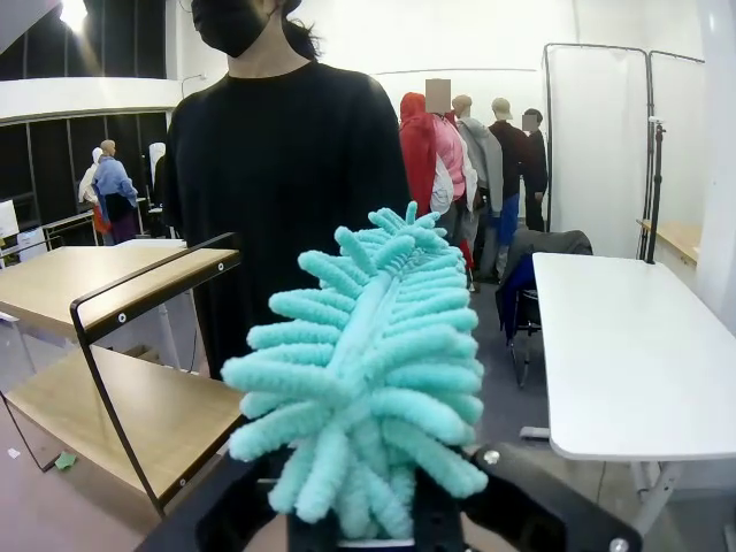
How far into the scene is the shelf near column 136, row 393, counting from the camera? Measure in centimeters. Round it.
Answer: 48 cm
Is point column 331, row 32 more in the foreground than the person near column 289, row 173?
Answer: No
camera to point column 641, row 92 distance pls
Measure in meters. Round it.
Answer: 2.76 m
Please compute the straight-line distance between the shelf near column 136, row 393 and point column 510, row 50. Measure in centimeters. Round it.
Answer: 597 cm
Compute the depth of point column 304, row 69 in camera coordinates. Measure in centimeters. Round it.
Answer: 57 cm
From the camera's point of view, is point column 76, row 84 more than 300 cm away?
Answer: Yes
